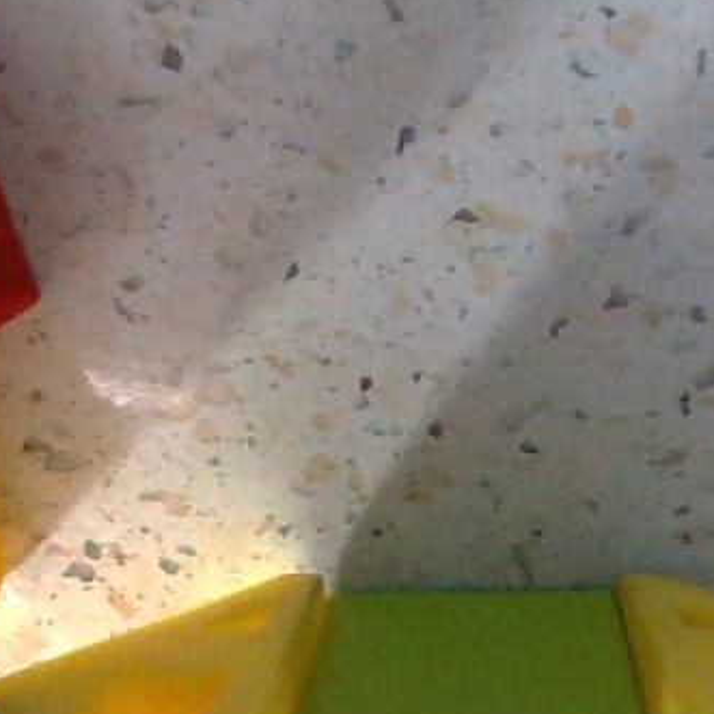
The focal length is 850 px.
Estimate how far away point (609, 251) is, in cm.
8.0
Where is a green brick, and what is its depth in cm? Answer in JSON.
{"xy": [451, 702], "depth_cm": 7.6}
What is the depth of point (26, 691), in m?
0.066
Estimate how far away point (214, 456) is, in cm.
8.8
